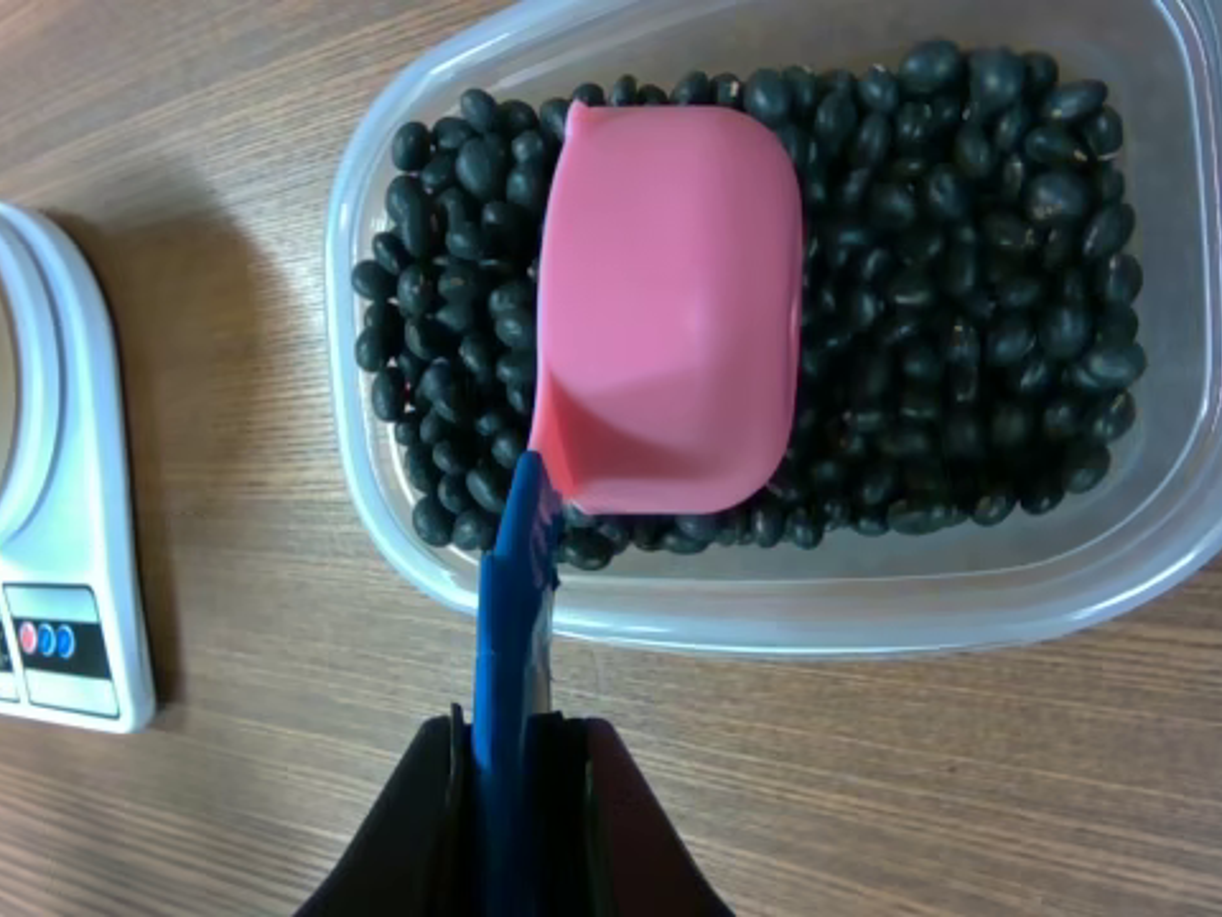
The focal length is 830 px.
### What would you say the width of the pink scoop is? Give it in centimeters.
4.1 cm

### Tell me the distance from the camera to the pink scoop. Give it in centimeters.
Around 12.8 cm.

### What depth would a depth sensor at the camera report for the white scale? Give it in centimeters.
33.9 cm.

### How far is the pink scoop @ (670, 263) located from the white scale @ (26, 594)? Give it in centimeters.
It comes to 32.3 cm.

